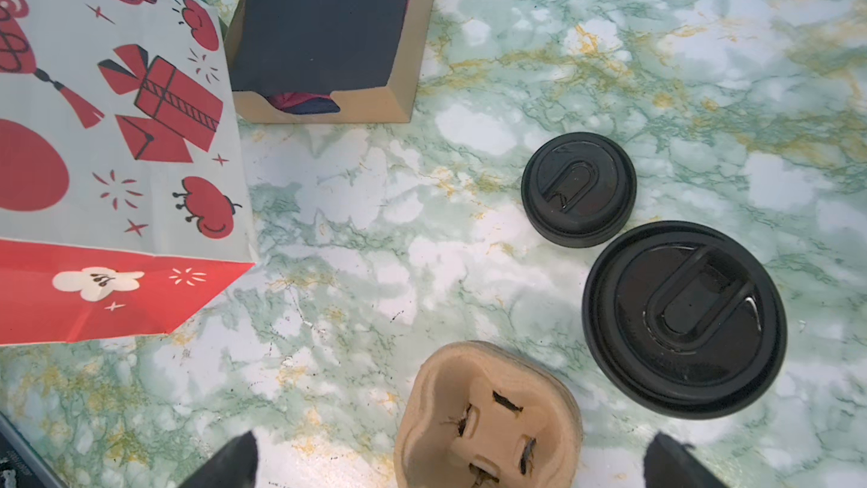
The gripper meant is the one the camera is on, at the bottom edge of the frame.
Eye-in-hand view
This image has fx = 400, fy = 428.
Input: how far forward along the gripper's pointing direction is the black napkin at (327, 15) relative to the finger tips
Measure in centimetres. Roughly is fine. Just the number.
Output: 39
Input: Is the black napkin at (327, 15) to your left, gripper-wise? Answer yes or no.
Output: Yes.
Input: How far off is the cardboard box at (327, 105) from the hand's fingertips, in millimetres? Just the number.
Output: 364
